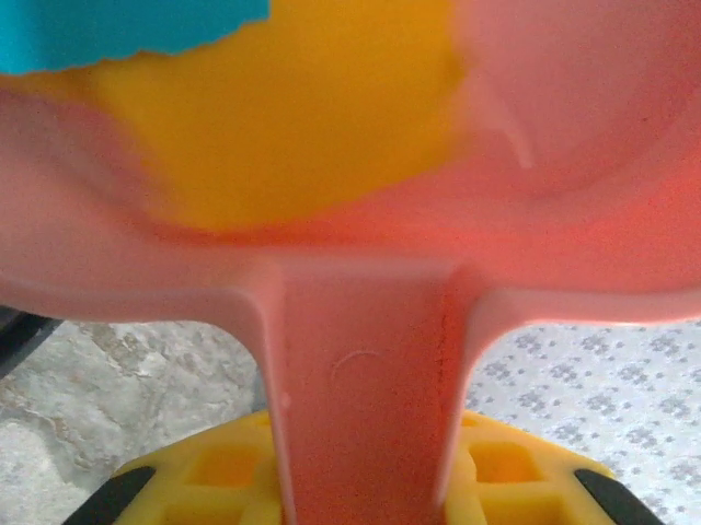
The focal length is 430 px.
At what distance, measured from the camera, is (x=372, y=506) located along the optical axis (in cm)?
6.2

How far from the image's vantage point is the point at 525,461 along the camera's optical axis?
69mm

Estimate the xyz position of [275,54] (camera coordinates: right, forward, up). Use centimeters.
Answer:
(-1.4, 7.5, 3.7)

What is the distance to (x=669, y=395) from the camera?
2.687 feet

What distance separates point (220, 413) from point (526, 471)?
72.4 cm

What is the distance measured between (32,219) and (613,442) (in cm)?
99.3

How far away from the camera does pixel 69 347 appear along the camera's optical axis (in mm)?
402

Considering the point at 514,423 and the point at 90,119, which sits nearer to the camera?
the point at 90,119

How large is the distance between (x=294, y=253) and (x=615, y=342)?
0.970 metres

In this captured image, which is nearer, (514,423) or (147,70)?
(147,70)

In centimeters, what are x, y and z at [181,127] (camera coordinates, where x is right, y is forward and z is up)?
(-3.1, 7.7, 2.5)

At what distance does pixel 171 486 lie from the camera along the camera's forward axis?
61 mm

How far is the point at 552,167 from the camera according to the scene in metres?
0.078

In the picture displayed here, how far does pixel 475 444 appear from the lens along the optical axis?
2.78 inches

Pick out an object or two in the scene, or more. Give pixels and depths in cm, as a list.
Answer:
- paper scraps (295,120): 7.6 cm

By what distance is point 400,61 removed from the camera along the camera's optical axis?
0.076 metres

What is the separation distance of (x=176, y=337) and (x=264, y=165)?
1.866 ft

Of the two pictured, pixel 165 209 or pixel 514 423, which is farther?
pixel 514 423
